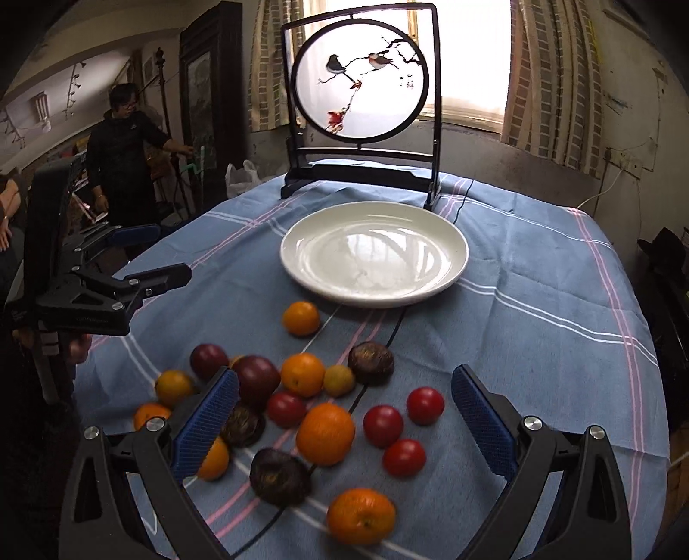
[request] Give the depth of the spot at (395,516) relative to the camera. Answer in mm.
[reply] 133 mm or so.
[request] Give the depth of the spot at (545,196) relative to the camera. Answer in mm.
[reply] 855 mm or so.
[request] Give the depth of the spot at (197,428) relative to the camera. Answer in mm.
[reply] 71 mm or so.
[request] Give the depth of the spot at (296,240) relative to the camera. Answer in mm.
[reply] 378 mm or so.
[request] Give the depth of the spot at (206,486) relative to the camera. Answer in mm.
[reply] 142 mm or so.
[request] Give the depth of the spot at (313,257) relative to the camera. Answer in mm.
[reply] 369 mm or so.
